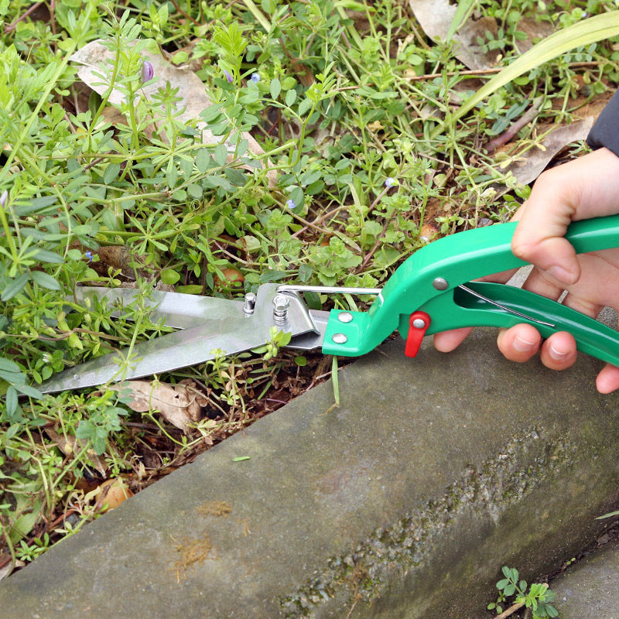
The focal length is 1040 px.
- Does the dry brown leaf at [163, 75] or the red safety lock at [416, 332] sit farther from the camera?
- The dry brown leaf
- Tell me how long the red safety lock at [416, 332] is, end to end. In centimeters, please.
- 2.5 centimeters
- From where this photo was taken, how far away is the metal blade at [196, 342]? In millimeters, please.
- 585 millimeters
